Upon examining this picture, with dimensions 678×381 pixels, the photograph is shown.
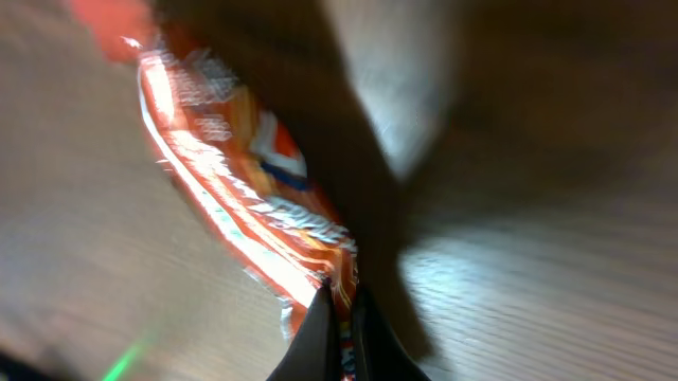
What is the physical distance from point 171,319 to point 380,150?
0.527 ft

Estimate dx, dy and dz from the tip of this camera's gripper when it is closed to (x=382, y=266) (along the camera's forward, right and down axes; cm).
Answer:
(1.3, 1.5, -1.1)

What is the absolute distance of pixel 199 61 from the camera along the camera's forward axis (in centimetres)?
8.8

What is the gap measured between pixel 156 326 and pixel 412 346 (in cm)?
15.3

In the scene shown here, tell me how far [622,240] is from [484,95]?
0.046m

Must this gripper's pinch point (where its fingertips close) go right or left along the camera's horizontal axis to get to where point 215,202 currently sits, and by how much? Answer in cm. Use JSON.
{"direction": "left", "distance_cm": 3.5}

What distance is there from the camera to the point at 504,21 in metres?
0.065

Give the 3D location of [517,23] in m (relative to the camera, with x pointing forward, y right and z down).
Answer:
(0.064, 0.034, -0.031)

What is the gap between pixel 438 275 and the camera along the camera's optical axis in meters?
0.102

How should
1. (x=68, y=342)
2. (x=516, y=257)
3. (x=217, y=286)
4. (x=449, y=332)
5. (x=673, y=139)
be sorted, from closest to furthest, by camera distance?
(x=673, y=139), (x=516, y=257), (x=449, y=332), (x=217, y=286), (x=68, y=342)

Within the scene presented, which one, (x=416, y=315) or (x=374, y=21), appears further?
(x=416, y=315)

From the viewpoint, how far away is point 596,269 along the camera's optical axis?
83 millimetres

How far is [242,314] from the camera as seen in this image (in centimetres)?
15.5

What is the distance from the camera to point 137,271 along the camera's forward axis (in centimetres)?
17.1

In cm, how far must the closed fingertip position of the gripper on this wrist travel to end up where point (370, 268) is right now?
2.2

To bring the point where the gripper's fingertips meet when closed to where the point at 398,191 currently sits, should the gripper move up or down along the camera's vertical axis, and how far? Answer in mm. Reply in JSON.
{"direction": "up", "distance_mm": 34}

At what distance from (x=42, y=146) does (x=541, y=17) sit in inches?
7.18

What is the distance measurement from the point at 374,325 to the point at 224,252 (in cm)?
8.3

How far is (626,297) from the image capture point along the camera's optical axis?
0.275ft

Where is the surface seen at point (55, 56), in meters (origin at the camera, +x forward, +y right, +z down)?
(0.114, -0.094, -0.044)

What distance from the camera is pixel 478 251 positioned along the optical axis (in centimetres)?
9.2

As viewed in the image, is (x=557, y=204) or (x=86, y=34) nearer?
(x=557, y=204)

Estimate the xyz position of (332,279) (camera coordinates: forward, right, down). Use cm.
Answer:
(9.2, -0.1, 2.4)

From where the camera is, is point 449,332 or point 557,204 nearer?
point 557,204

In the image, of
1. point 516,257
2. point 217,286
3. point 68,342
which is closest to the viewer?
point 516,257

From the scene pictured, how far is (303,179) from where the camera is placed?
95mm

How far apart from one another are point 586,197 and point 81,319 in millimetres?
300
